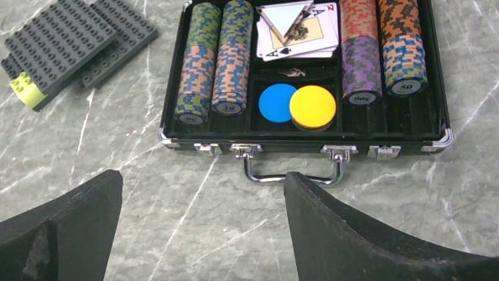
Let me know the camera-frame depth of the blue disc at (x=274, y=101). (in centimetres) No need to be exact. 43 centimetres
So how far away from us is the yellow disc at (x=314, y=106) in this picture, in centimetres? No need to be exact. 40 centimetres
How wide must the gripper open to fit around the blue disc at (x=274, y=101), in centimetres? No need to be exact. 3 centimetres
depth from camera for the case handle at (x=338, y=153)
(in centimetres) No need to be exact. 36 centimetres
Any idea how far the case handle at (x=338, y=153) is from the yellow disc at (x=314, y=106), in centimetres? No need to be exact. 7 centimetres
